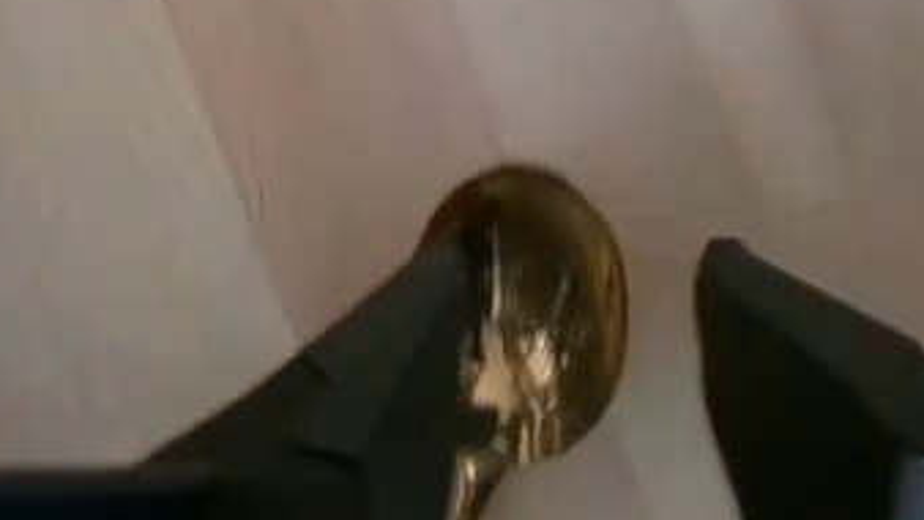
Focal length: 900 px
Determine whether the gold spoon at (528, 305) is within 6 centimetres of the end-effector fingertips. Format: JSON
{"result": true}
